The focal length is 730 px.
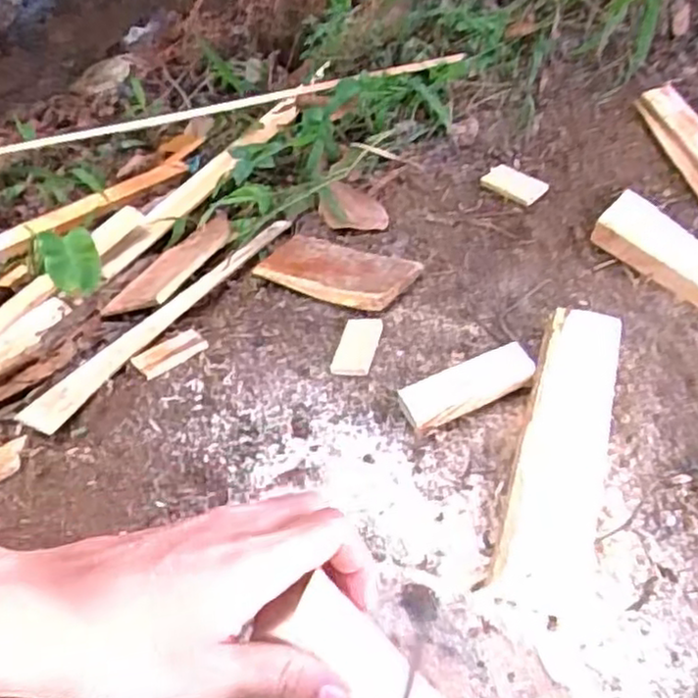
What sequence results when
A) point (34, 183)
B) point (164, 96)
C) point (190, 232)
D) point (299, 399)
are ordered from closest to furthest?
point (299, 399), point (190, 232), point (34, 183), point (164, 96)

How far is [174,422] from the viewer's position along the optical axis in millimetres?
678

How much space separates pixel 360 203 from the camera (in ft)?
2.975

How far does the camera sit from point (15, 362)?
0.889 meters

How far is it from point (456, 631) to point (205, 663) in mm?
160

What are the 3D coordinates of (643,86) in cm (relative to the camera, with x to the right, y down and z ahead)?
(36.5, -32.5, 91.1)

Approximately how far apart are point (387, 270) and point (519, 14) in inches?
19.52

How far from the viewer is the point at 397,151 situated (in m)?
0.968

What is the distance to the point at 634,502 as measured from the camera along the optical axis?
2.010 feet

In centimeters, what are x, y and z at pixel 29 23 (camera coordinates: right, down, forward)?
(-94.6, -96.6, 217.8)

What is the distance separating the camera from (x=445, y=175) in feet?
2.996

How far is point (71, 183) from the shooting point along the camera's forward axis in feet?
4.180

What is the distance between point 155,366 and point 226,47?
3.674 ft

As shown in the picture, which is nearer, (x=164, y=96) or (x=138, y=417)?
(x=138, y=417)

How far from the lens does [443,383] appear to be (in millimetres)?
640

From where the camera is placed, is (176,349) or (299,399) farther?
(176,349)

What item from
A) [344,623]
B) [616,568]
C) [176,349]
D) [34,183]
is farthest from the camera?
[34,183]

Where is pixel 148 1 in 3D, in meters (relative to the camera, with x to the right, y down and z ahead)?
(-0.608, -1.054, 2.228)

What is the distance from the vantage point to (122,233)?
3.440 feet

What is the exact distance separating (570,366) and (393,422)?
16.6cm

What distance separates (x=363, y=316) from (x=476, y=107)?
40.0 cm

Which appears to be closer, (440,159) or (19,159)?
(440,159)

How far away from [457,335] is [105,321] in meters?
0.440
